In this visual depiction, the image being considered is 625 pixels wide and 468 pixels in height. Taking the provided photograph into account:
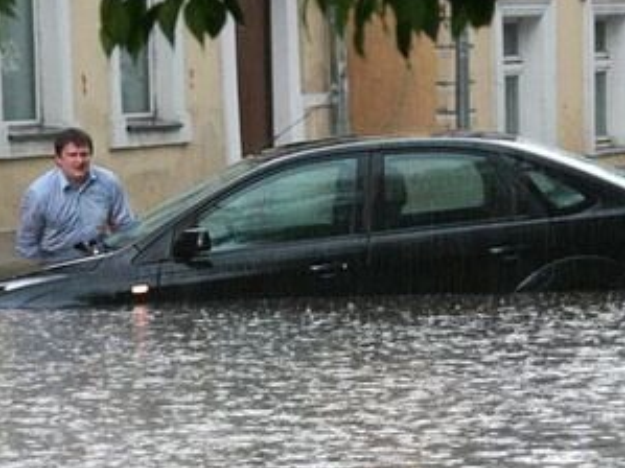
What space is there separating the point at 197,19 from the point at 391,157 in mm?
11868

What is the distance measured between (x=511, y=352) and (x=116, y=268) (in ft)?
8.52

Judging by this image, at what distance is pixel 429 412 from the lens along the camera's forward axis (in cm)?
1602

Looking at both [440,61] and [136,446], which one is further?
[440,61]

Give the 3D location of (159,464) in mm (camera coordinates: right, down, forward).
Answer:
(-581, 880, 14288)

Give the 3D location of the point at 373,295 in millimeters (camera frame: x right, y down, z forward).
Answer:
(330, 336, 20442)

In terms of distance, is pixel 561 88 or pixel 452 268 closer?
pixel 452 268

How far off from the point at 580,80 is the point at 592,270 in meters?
25.4

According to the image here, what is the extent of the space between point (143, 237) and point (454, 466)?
22.2 ft

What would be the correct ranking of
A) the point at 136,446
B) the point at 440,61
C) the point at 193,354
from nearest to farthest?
the point at 136,446, the point at 193,354, the point at 440,61

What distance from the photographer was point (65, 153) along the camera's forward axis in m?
22.0

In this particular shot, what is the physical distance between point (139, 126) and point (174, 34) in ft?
88.1

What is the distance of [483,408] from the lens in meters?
16.2

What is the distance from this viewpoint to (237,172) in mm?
20486

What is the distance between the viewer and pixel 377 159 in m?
20.4

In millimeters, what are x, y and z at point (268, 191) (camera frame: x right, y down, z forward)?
(-238, -232, 20362)

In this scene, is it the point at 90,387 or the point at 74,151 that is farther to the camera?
the point at 74,151

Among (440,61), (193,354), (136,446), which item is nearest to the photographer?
(136,446)

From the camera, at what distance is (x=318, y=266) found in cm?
2030

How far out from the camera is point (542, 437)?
1493cm

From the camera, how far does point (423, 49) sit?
43332mm

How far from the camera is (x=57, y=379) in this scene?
58.7ft

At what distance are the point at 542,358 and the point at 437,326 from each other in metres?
1.58
